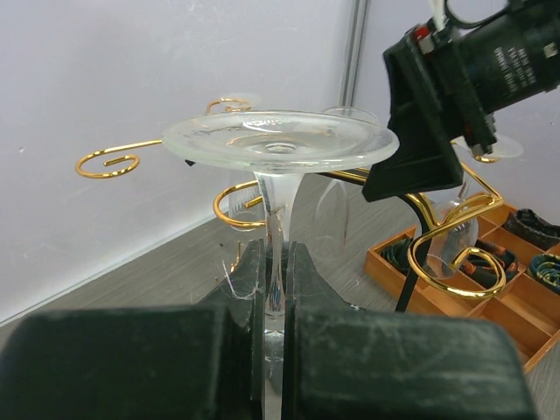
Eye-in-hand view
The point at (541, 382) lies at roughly 17.5 inches from the camera.
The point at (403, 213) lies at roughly 29.2 inches from the camera.
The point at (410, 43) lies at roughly 8.0 inches from the camera.
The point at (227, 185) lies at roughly 28.9 inches from the camera.
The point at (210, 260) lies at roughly 24.1 inches from the camera.
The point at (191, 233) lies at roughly 26.4 inches from the camera.
